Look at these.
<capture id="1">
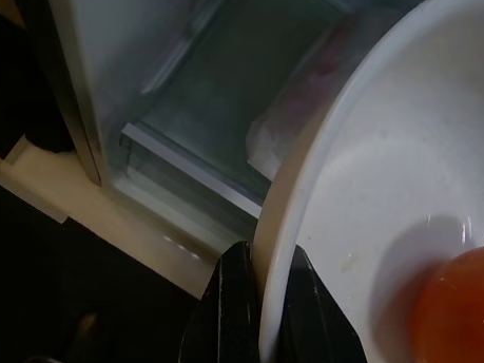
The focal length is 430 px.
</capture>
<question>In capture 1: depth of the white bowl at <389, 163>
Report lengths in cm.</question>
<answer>14.0 centimetres.</answer>
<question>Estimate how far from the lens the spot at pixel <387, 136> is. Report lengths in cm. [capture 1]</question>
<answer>The camera is 13.7 centimetres from the spot at pixel <387, 136>.</answer>
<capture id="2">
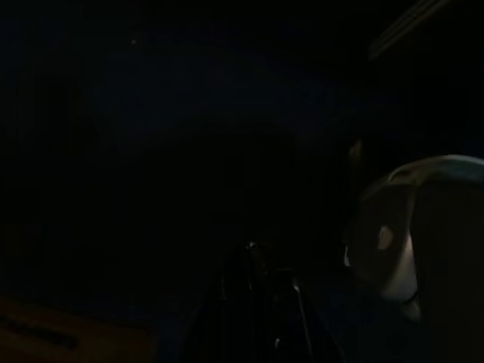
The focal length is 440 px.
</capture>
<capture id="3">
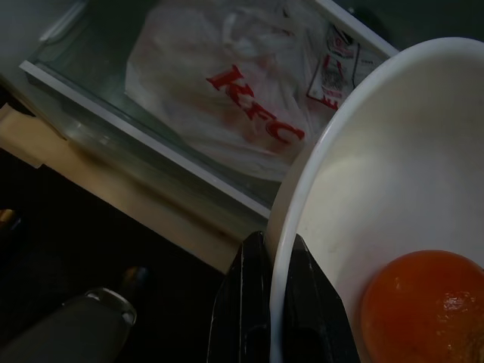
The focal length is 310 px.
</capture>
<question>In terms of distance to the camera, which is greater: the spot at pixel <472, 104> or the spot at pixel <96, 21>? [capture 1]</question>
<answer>Looks like the spot at pixel <96, 21>.</answer>
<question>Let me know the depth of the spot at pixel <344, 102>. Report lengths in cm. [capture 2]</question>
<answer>Around 55.4 centimetres.</answer>
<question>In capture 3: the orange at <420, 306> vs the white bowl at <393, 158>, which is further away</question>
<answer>The white bowl is the farther one.</answer>
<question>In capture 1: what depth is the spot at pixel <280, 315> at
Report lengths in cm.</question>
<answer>I'd say 7.5 centimetres.</answer>
